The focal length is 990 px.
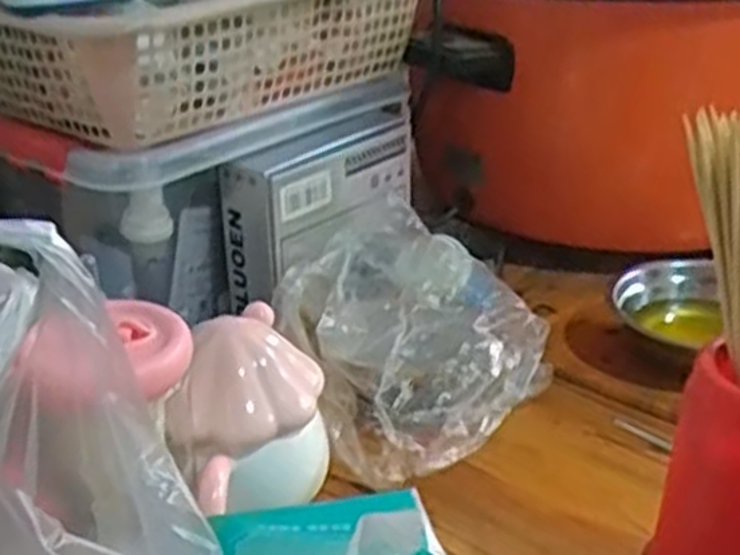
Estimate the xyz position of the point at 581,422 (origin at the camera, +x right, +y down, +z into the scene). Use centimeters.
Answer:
(13.8, 9.6, 65.5)

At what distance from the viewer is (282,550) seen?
44.7cm

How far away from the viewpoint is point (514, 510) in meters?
0.573

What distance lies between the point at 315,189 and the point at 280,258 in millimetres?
54

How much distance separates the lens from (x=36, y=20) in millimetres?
571

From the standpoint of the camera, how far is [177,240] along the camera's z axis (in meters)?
0.680

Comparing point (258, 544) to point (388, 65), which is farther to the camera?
point (388, 65)

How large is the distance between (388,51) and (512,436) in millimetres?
305

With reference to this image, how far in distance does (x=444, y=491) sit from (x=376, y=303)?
0.464ft

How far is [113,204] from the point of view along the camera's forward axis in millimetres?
657

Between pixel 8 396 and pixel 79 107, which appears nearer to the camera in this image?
pixel 8 396

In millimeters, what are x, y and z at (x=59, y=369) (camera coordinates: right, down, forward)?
(-118, 35, 370)

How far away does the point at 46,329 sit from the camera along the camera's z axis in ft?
1.182

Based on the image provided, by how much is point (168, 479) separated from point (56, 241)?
0.307ft

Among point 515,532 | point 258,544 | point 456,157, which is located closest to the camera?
point 258,544

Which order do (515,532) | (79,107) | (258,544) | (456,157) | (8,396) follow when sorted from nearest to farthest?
(8,396), (258,544), (515,532), (79,107), (456,157)

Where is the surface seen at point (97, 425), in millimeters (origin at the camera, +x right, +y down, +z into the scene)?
(-104, 56, 369)

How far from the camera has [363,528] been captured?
0.428 metres

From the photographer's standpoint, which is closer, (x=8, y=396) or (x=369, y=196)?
(x=8, y=396)

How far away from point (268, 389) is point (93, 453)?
17.3 centimetres

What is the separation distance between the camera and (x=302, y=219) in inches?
26.87

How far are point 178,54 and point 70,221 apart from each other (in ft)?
0.510

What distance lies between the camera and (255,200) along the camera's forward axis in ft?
2.185
